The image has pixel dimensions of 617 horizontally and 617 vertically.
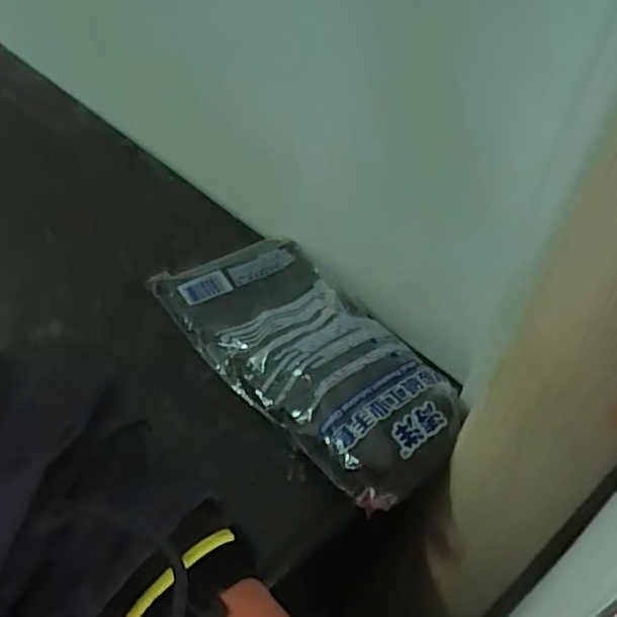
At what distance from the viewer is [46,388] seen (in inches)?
10.69

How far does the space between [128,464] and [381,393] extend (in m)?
0.295

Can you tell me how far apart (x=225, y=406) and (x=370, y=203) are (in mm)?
305

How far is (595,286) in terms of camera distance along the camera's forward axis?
331 millimetres

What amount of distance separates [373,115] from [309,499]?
1.154 feet

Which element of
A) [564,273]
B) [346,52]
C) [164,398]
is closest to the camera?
[564,273]

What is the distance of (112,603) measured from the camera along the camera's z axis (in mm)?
247

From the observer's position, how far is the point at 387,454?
1.643 feet

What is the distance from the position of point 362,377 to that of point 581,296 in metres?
0.242

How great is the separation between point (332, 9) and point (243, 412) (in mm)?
361

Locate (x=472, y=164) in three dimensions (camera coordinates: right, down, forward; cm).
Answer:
(19.0, -16.6, 70.7)

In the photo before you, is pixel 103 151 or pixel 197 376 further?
pixel 103 151

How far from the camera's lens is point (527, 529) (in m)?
0.436

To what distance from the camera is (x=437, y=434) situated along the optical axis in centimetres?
51.5

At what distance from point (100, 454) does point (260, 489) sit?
29.2cm

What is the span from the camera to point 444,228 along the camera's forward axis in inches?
31.14

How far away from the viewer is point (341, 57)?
44.2 cm

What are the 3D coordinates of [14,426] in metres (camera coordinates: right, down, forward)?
(-0.120, 0.048, 0.250)

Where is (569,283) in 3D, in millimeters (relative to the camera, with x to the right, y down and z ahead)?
(147, -14, 344)

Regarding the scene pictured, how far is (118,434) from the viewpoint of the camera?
0.280 m

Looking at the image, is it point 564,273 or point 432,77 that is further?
point 432,77

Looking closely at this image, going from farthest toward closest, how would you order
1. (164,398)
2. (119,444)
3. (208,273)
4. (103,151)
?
(103,151), (208,273), (164,398), (119,444)

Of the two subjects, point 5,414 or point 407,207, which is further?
point 407,207
